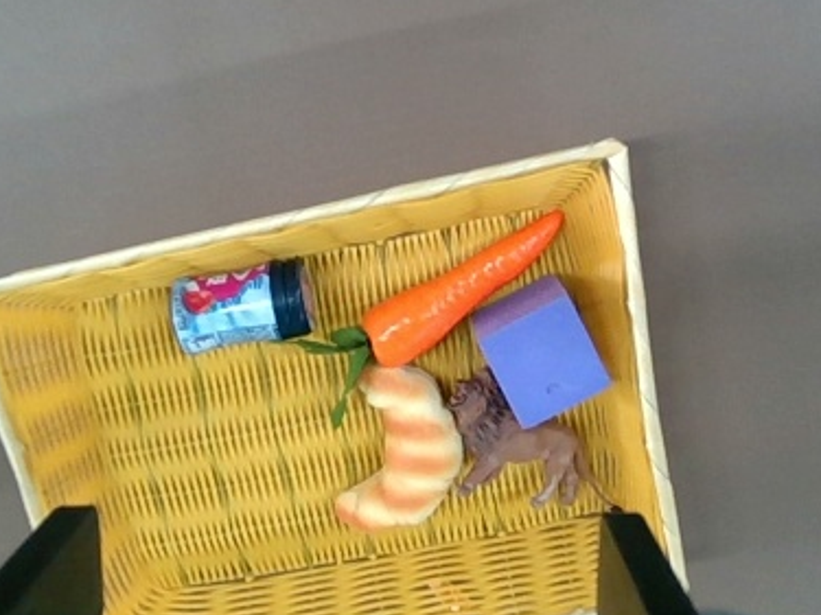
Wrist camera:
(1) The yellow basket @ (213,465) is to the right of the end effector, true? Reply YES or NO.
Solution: NO
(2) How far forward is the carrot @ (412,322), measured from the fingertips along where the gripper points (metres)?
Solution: 0.345 m in the pointing direction.
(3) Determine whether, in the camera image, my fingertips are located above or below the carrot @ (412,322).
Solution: The fingertips appear below the carrot @ (412,322) in the camera image.
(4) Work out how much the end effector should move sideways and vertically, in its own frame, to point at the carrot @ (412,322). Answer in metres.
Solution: Move 0.013 m right and 0.041 m down.
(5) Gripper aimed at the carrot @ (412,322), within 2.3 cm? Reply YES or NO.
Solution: NO
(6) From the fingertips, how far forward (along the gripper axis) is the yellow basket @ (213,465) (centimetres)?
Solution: About 38.6 cm along the axis.
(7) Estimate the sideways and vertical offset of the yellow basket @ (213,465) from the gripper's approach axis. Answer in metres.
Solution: Move 0.120 m left and 0.148 m down.
